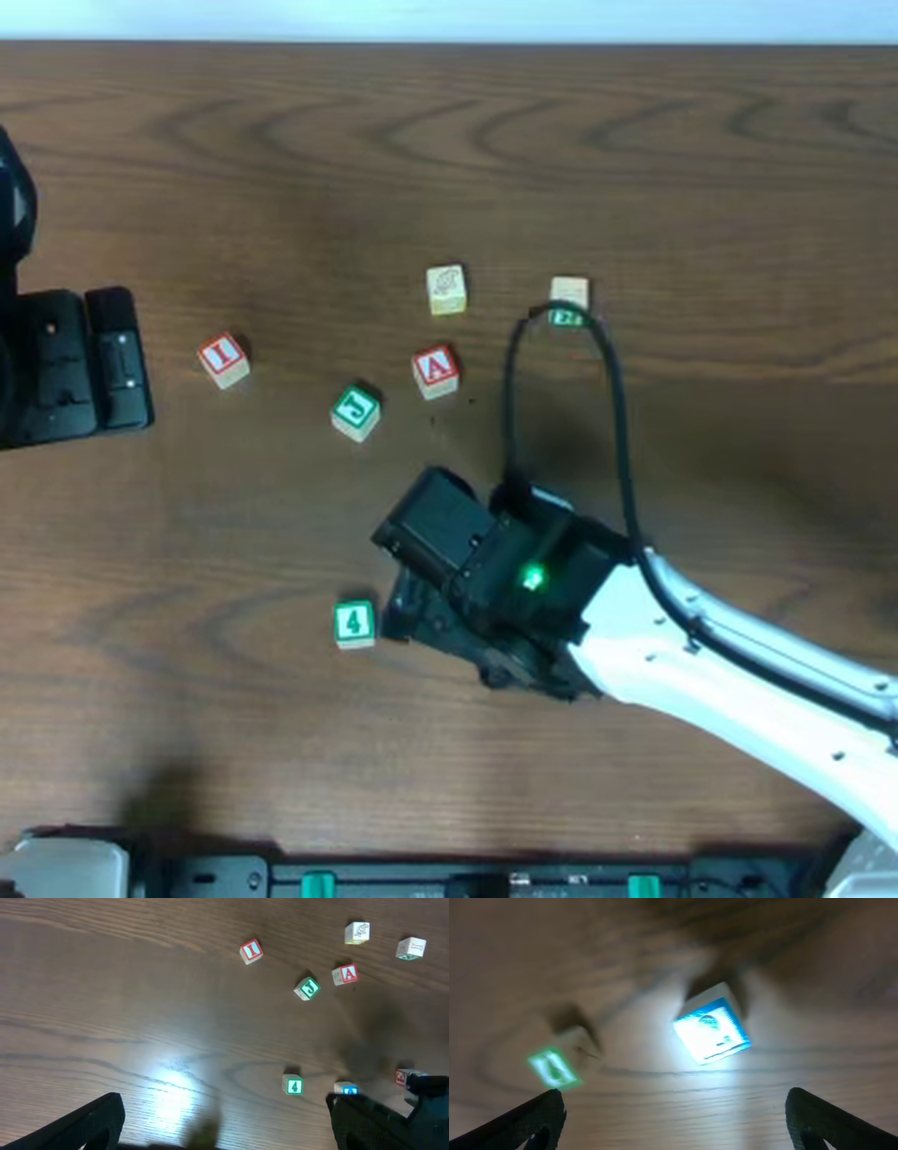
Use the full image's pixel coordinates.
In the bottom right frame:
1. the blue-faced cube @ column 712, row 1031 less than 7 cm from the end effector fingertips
Yep
